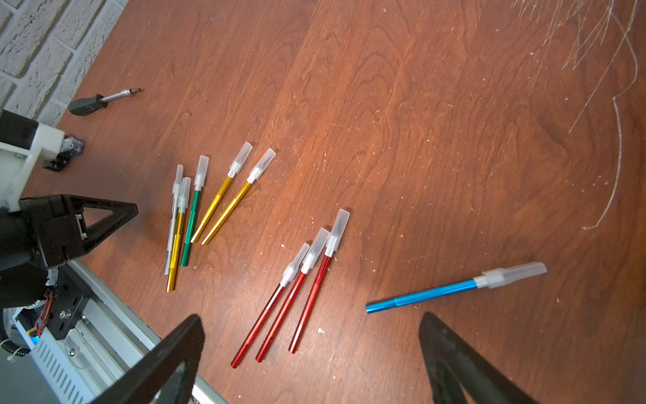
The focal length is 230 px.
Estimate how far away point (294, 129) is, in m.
0.290
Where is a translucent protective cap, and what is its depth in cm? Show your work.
Location: (342, 217)
Edge pixels: (328, 256), (344, 210)
Span in the image = √((344 - 328)² + (256 - 210)²) = 49 px
Real span ≈ 4.8 cm
Depth = focal length × real span / span in the image = 230 × 4.8 / 49 = 22.5 cm
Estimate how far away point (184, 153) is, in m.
0.339
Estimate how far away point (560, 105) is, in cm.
20.7
